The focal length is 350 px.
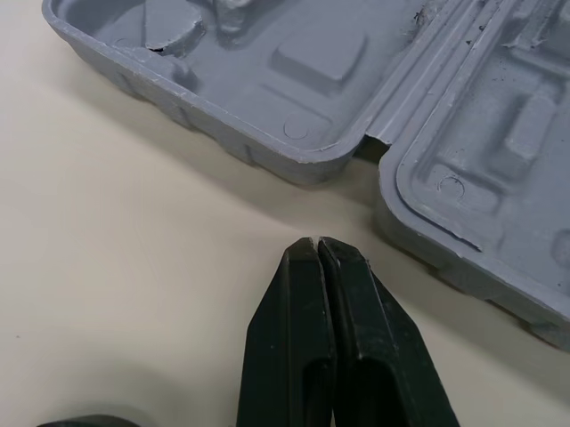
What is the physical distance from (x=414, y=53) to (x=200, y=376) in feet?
0.356

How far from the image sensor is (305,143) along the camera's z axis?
0.368ft

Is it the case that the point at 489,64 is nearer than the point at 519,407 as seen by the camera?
No

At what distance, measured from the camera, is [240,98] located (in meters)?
0.120

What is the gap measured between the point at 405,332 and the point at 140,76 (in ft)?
0.317

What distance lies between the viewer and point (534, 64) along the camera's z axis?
11.8 centimetres

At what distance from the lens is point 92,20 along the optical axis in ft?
0.402

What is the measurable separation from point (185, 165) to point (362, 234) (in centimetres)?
6.0

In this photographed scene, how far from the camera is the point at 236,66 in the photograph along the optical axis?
4.97 inches

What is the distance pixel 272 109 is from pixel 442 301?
79 millimetres

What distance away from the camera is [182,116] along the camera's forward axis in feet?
0.357

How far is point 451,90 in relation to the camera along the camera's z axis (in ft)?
0.334

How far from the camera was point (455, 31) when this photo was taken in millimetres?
110

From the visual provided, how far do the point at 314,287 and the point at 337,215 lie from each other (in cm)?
4.6

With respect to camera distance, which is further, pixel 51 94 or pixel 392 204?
pixel 51 94

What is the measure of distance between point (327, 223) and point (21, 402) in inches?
3.52

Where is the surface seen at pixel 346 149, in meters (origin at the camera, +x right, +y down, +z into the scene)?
(0.016, -0.017, 0.091)

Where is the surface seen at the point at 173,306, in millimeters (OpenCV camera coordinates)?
(-30, 25, 94)

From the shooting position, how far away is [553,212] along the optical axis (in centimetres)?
9.9

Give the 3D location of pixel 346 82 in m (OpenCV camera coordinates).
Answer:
(0.021, -0.045, 0.119)
